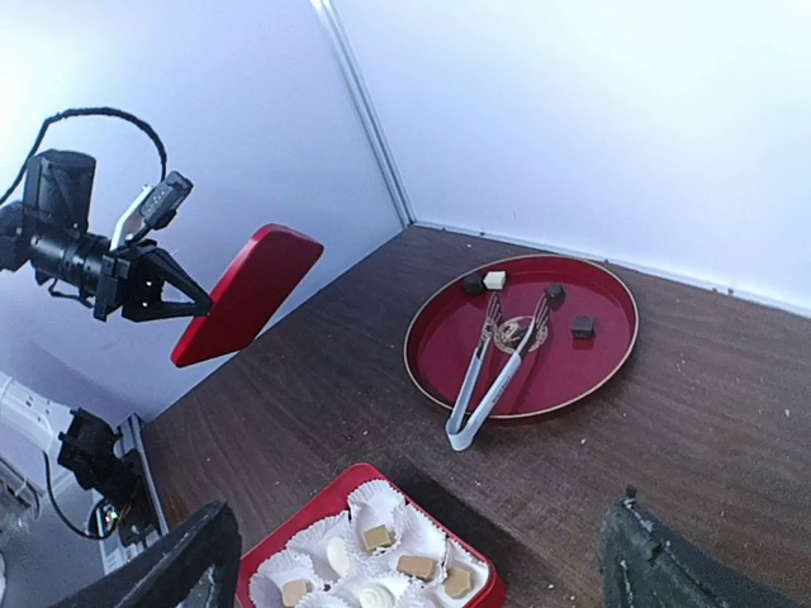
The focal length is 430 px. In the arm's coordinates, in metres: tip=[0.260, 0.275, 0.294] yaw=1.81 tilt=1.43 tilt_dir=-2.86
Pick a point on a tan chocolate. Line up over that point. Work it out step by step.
Tan chocolate: at (409, 564)
Spot straight below the gripper: below the picture
Gap right in the picture ≈ -0.088 m
Gap up in the picture ≈ 0.108 m
Picture right, in the arm's axes = (cos(yaw), sin(yaw)) = (cos(1.81), sin(1.81)) = (-0.237, 0.972)
Picture up, in the arm's axes = (-sin(yaw), cos(yaw)) = (-0.972, -0.237)
Move = gap right · picture right + gap up · picture up = -0.088 · (-0.237, 0.972) + 0.108 · (-0.972, -0.237) = (-0.084, -0.111) m
New position = tip + move = (0.260, 0.275) + (-0.084, -0.111) = (0.176, 0.164) m
Length of the move = √((-0.084)² + (-0.111)²) = 0.139 m
Already lined up (within 0.02 m)? 0.139 ≥ 0.02, so no
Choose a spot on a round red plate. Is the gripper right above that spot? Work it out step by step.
Round red plate: at (567, 367)
Spot straight below the gripper: below the picture
Gap right in the picture ≈ 0.100 m
Gap up in the picture ≈ 0.313 m
Picture right, in the arm's axes = (cos(yaw), sin(yaw)) = (cos(1.81), sin(1.81)) = (-0.237, 0.972)
Picture up, in the arm's axes = (-sin(yaw), cos(yaw)) = (-0.972, -0.237)
Move = gap right · picture right + gap up · picture up = 0.100 · (-0.237, 0.972) + 0.313 · (-0.972, -0.237) = (-0.328, 0.023) m
New position = tip + move = (0.260, 0.275) + (-0.328, 0.023) = (-0.068, 0.298) m
Length of the move = √((-0.328)² + 0.023²) = 0.329 m
Lined up (within 0.02 m)? 0.329 ≥ 0.02, so no
